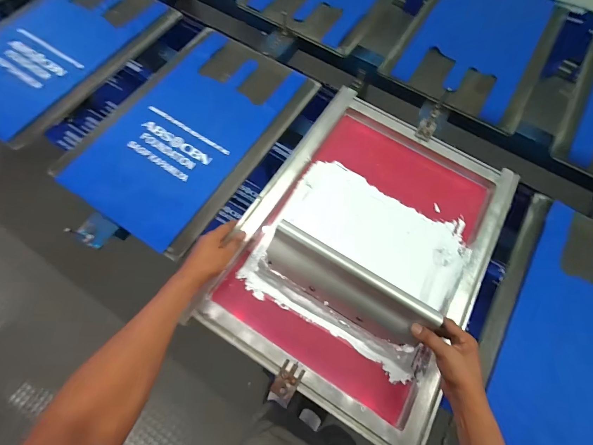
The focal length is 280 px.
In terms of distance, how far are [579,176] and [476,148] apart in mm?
265

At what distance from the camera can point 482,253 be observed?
58.3 centimetres

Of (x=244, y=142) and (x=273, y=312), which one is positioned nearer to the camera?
(x=273, y=312)

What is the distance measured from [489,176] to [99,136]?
0.951 m

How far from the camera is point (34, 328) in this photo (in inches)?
59.09

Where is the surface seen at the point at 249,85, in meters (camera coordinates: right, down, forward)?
(-0.129, -0.373, 0.767)

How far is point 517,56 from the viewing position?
2.848 ft

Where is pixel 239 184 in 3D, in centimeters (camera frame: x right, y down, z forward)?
(-13.5, -9.1, 67.2)

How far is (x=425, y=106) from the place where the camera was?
78.2 centimetres

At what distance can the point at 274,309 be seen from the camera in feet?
1.798

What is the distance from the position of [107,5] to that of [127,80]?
366 mm

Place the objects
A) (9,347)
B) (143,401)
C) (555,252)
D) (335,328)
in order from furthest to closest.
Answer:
(9,347)
(555,252)
(335,328)
(143,401)

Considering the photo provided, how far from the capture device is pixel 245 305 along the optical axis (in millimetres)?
541

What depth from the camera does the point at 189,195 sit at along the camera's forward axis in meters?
0.655

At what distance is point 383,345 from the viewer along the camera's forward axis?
0.508m

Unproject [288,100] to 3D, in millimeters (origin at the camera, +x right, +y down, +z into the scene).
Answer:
(-22, -323, 749)

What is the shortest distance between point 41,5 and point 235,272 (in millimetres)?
1049

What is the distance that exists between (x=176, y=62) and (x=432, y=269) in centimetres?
85.8

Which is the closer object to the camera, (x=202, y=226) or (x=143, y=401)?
(x=143, y=401)

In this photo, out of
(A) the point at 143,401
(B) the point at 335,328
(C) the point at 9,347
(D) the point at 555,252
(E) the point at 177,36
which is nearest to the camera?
(A) the point at 143,401

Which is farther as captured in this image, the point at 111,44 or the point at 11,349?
the point at 11,349

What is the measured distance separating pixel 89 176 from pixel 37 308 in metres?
1.353

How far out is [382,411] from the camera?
19.71 inches
